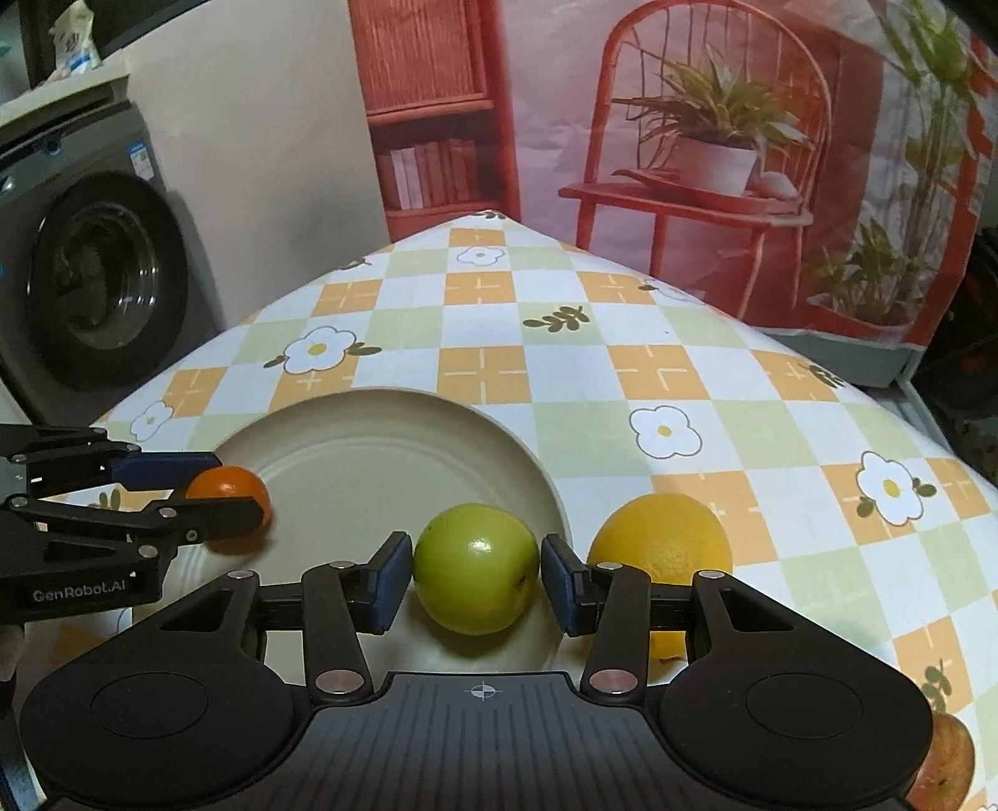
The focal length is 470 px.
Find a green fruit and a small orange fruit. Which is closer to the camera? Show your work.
Green fruit: pixel (478, 568), depth ≈ 13.0 cm
Small orange fruit: pixel (228, 487), depth ≈ 18.8 cm
Compare the depths: 13.0 < 18.8
Answer: green fruit
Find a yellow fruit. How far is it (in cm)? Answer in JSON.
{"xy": [662, 543], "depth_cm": 14.1}
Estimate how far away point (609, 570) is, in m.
0.101
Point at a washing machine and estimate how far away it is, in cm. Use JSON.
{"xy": [94, 269], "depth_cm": 78.7}
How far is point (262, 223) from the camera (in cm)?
96.4
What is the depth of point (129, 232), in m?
0.773
